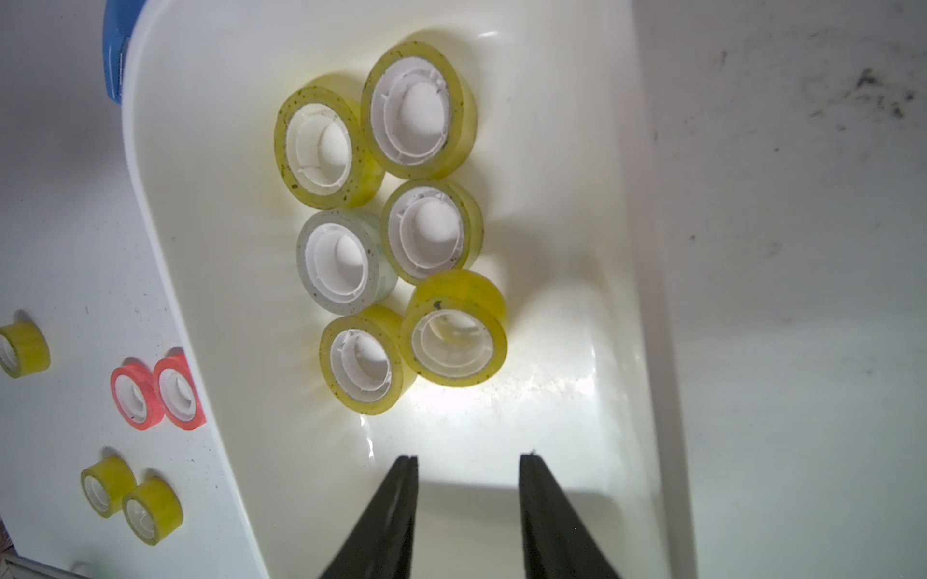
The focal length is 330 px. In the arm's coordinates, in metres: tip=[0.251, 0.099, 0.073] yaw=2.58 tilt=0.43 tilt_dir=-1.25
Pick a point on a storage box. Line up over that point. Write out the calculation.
Storage box: at (551, 427)
Going straight down, the gripper lands at: (510, 374)
Error right in the image ≈ 0.020 m
Error up in the image ≈ -0.022 m
Image right, in the arm's axes = (cos(yaw), sin(yaw)) = (cos(2.58), sin(2.58)) = (-0.846, 0.533)
Image up, in the arm's axes = (-sin(yaw), cos(yaw)) = (-0.533, -0.846)
Move = error right × image right + error up × image up = 0.020 × (-0.846, 0.533) + (-0.022) × (-0.533, -0.846) = (-0.005, 0.029) m
Target = tip + move = (0.251, 0.099) + (-0.005, 0.029) = (0.246, 0.128) m
Distance to move = √((-0.005)² + 0.029²) = 0.029 m
Lined up before moving (within 0.02 m)? 0.029 ≥ 0.02, so no
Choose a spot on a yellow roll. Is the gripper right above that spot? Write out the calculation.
Yellow roll: at (454, 340)
Going straight down, the gripper lands at: (510, 374)
Error right in the image ≈ -0.024 m
Error up in the image ≈ 0.017 m
Image right, in the arm's axes = (cos(yaw), sin(yaw)) = (cos(2.58), sin(2.58)) = (-0.846, 0.533)
Image up, in the arm's axes = (-sin(yaw), cos(yaw)) = (-0.533, -0.846)
Move = error right × image right + error up × image up = -0.024 × (-0.846, 0.533) + 0.017 × (-0.533, -0.846) = (0.011, -0.027) m
Target = tip + move = (0.251, 0.099) + (0.011, -0.027) = (0.262, 0.072) m
Distance to move = √(0.011² + (-0.027)²) = 0.029 m
Lined up (within 0.02 m)? 0.029 ≥ 0.02, so no
